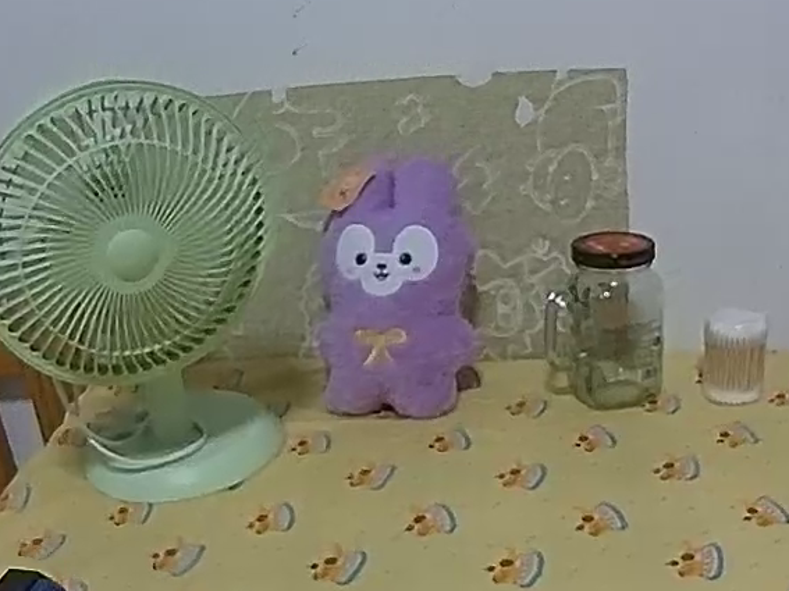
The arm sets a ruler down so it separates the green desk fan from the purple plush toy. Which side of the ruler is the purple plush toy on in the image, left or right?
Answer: right
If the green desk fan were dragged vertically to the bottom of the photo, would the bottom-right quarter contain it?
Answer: no
